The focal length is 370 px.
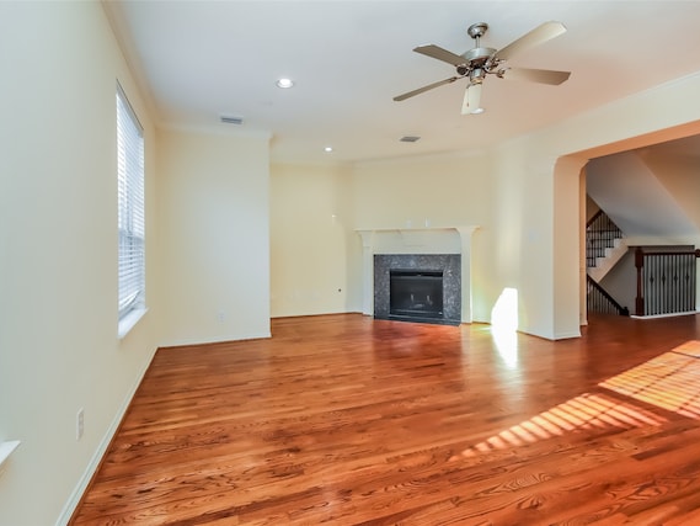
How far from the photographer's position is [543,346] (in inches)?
175

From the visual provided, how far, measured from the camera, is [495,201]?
222 inches

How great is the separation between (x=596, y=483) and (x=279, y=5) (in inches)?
123

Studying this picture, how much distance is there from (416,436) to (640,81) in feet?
11.9

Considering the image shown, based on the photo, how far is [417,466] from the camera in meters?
1.99

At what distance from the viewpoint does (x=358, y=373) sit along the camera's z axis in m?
3.46

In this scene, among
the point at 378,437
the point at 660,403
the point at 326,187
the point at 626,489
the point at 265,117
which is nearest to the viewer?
the point at 626,489

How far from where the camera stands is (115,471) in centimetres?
189

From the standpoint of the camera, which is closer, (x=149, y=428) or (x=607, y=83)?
(x=149, y=428)

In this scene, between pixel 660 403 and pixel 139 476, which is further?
pixel 660 403

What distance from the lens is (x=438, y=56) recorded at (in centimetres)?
223

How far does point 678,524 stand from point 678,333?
4698 millimetres

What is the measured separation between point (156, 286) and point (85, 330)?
2532mm

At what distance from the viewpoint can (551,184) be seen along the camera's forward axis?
4.70 m

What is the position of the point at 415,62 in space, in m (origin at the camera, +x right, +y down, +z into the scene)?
(0.50, -1.57, 2.90)

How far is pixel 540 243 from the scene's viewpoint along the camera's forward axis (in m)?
4.86

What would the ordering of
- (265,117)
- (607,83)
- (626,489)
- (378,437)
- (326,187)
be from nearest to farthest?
1. (626,489)
2. (378,437)
3. (607,83)
4. (265,117)
5. (326,187)

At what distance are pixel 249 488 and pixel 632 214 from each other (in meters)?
7.96

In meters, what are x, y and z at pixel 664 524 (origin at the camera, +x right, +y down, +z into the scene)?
(1.32, 1.10, 1.61)

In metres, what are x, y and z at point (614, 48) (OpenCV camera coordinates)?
(1.96, -1.59, 2.83)

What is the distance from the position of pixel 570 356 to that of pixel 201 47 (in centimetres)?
453

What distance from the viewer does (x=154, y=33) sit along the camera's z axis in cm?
244

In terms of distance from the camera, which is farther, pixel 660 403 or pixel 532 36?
pixel 660 403
